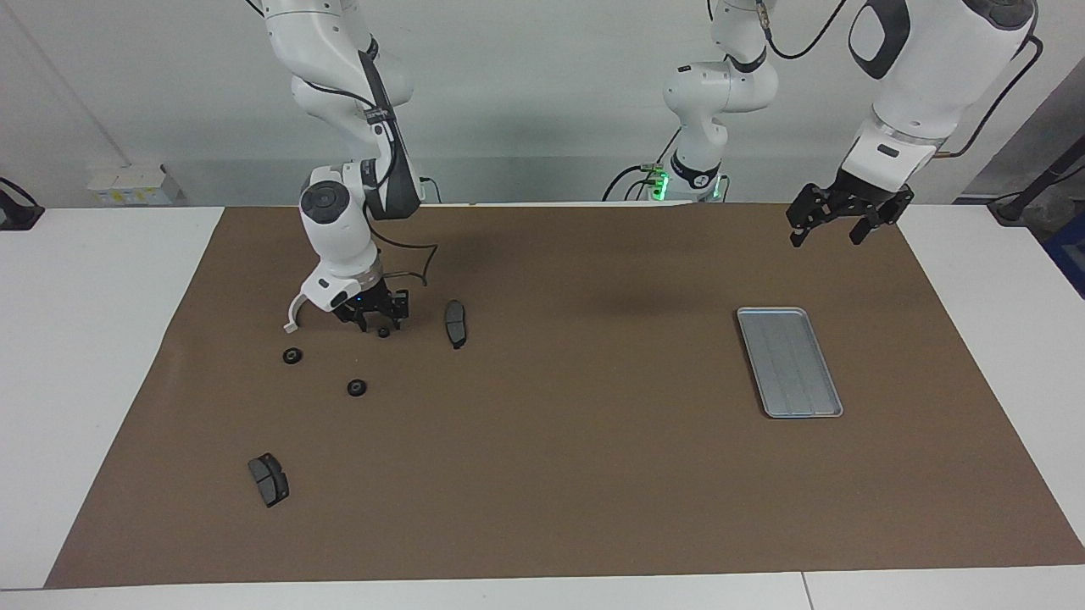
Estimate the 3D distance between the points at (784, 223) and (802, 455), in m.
0.565
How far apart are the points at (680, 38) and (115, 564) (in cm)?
177.4
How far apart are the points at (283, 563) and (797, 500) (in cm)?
81.2
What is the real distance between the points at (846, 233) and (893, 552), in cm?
70.1
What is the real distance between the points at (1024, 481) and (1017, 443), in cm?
7.1
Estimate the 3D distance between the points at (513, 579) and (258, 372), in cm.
59.5
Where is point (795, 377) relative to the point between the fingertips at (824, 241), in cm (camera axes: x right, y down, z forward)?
6.4, 22.9, 21.8
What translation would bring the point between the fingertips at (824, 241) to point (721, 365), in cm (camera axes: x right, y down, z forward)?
-6.8, 20.9, 23.8
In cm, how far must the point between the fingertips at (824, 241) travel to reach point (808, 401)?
34.0
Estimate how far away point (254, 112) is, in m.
1.701
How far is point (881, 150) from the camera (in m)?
0.571
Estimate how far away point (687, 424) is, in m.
0.925
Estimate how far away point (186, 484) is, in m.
0.847
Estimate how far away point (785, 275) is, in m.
1.128
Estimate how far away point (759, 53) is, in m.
1.056
